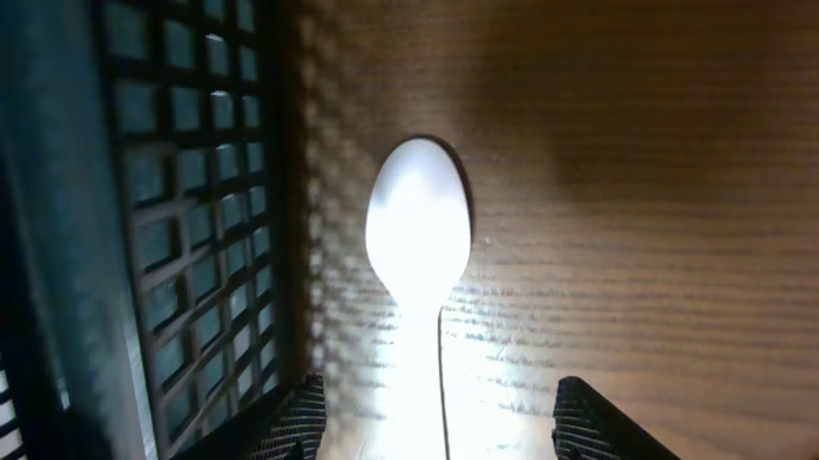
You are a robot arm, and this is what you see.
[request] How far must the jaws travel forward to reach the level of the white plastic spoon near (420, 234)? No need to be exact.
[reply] 63 mm.
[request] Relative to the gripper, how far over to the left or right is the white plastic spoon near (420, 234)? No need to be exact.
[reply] Something like 6 mm to the left.
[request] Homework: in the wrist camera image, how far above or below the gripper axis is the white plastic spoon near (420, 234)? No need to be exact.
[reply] You need 14 mm up.
